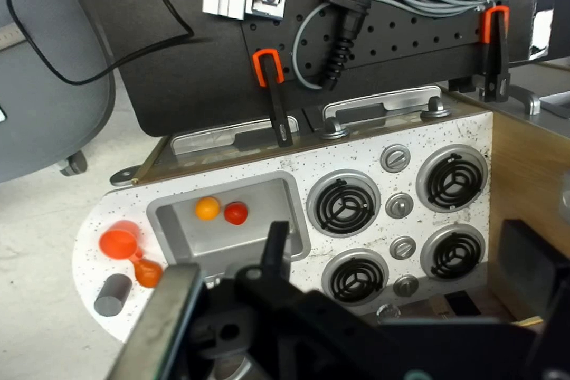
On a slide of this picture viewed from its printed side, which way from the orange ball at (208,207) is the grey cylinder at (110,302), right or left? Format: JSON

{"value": "left"}

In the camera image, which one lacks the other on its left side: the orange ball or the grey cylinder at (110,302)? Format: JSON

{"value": "the grey cylinder"}

